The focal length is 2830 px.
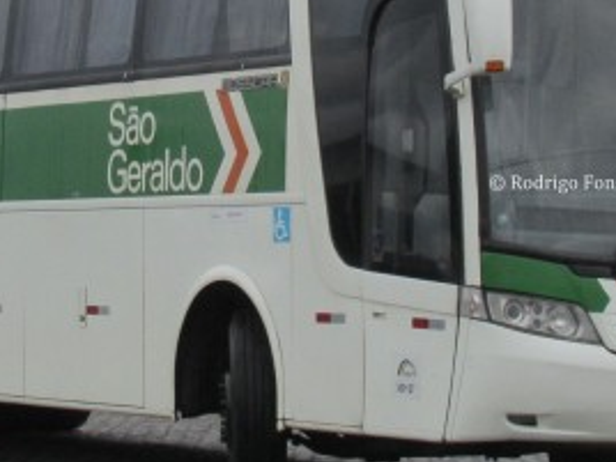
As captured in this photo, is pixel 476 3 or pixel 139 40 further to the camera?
pixel 139 40

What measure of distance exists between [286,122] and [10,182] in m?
3.69

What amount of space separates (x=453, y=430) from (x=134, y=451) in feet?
22.6

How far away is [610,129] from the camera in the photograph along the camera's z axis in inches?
537

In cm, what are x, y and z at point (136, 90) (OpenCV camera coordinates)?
(-100, -82, 1648)

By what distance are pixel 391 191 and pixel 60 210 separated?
392cm

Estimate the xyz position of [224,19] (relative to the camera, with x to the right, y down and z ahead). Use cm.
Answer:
(-46, -117, 1559)

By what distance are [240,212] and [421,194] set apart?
1.80m

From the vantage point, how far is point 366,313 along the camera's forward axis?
14194 millimetres

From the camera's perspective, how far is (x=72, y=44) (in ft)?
56.8

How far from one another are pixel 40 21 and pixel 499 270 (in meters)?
5.26

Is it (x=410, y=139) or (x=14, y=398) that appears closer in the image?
(x=410, y=139)

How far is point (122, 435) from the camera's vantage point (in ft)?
72.5

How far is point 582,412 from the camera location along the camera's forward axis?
44.1 ft

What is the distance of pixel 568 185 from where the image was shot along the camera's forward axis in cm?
1359

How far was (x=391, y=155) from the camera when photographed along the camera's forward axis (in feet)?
46.2

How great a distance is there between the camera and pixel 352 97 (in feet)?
47.0

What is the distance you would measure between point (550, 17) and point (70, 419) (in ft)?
28.4

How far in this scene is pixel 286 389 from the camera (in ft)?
48.5

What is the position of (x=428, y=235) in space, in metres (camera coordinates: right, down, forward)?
(0.59, 0.02, 13.79)
